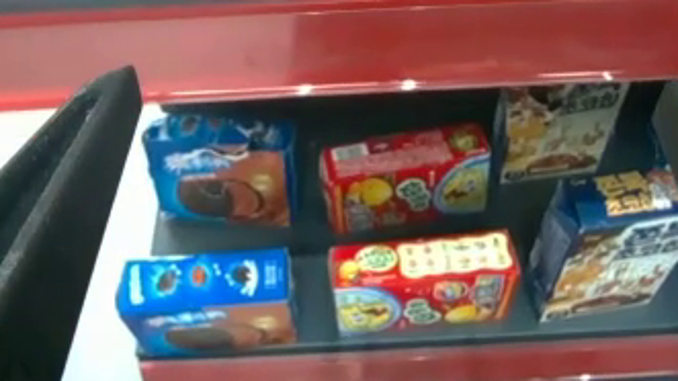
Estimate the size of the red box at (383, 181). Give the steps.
Actual size ≈ 15.0 cm
Endpoints: (325, 191), (489, 165)
Size in pixels = √((489 - 325)² + (191 - 165)²) = 166 px
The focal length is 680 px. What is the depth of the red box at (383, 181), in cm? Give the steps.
Depth = focal length · actual size / size in pixels = 680 · 15.0 / 166 = 61.4 cm
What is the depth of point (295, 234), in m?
0.653
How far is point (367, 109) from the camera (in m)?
0.661
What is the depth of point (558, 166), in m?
0.654
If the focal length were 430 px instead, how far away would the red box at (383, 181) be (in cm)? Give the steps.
Depth = focal length · actual size / size in pixels = 430 · 15.0 / 166 = 38.9 cm
